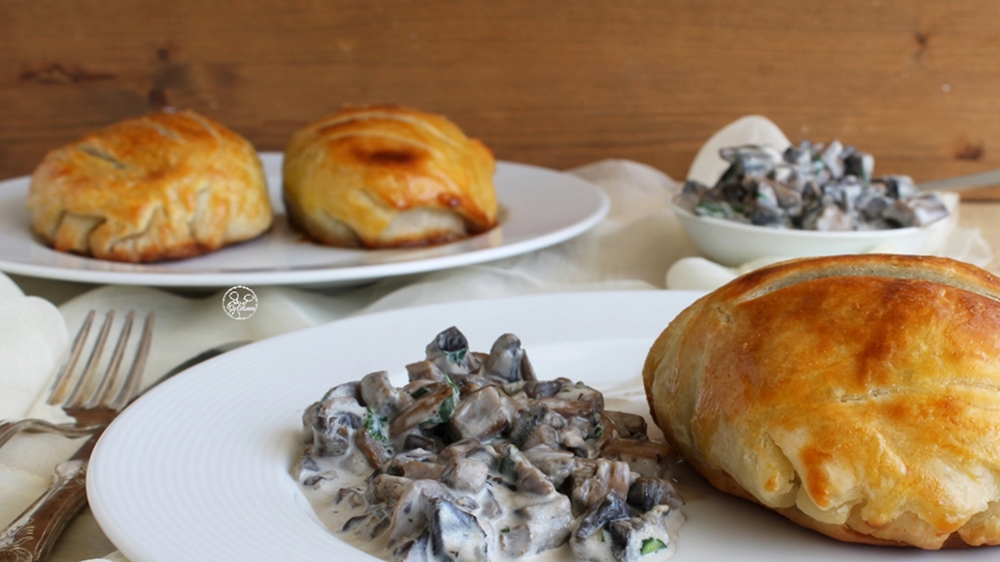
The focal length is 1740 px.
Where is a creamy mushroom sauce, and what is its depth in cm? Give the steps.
Position in the image: (487, 469)
Endpoints: (303, 439), (682, 504)
Apparent span = √((682 - 303)² + (504 - 439)²) = 385 px
Actual span ≈ 9.3 cm
Distance from the camera = focal length · actual span / apparent span = 1740 · 9.3 / 385 = 42.0 cm
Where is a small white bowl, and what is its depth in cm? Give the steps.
Position in the image: (802, 242)
Endpoints: (689, 235), (943, 242)
Apparent span = √((943 - 689)² + (242 - 235)²) = 254 px
Actual span ≈ 9.1 cm
Distance from the camera = focal length · actual span / apparent span = 1740 · 9.1 / 254 = 62.3 cm
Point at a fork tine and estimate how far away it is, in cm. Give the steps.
Position in the image: (91, 364)
Endpoints: (73, 406), (114, 311)
Apparent span = √((114 - 73)² + (406 - 311)²) = 103 px
Actual span ≈ 3.2 cm
Distance from the camera = focal length · actual span / apparent span = 1740 · 3.2 / 103 = 54.1 cm
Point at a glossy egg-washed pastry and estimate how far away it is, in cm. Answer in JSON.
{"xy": [883, 400], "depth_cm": 40.1}
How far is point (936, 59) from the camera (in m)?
0.846
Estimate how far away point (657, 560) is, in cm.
40.4
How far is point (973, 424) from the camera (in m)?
0.396
